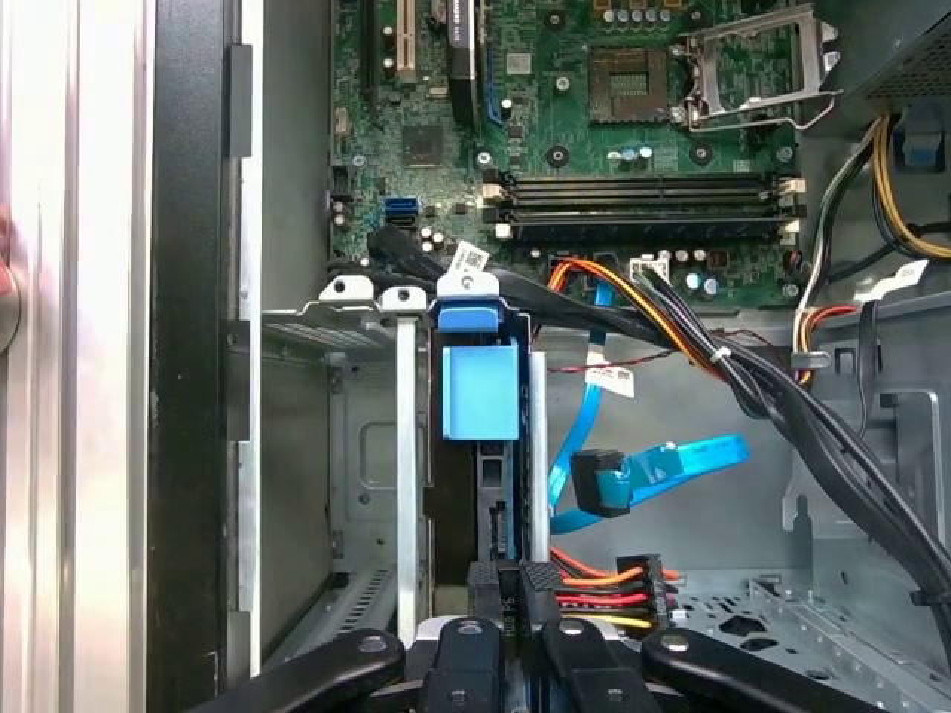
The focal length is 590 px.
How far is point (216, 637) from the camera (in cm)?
14.7
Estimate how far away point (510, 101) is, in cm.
31.1
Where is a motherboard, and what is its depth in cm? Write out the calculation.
Position in the image: (510, 127)
Edge pixels: (333, 155), (797, 155)
Span in the image = 797 - 333 = 464 px
Physical span ≈ 24.2 cm
Depth = focal length × physical span / span in the image = 590 × 24.2 / 464 = 30.8 cm
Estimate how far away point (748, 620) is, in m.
0.270
